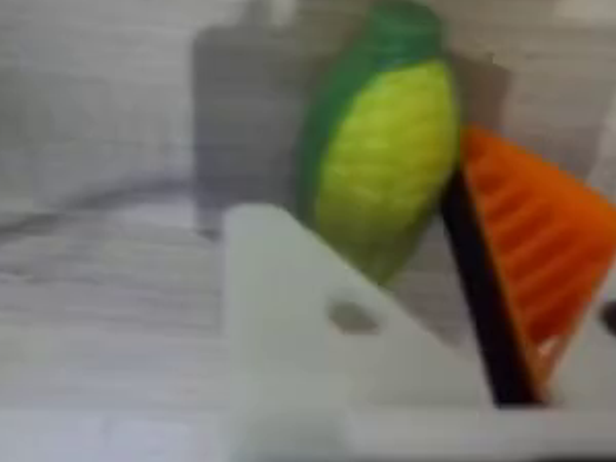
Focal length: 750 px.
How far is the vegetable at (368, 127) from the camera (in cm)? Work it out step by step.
Real size: about 3.8 cm
Endpoints: (314, 100), (453, 169)
Size in pixels = sqrt((453 - 314)^2 + (169 - 100)^2) = 155 px
Depth = focal length * real size / size in pixels = 750 * 3.8 / 155 = 18.4 cm
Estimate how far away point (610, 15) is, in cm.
18.3
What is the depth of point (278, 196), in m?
0.207
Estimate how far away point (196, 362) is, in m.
0.237
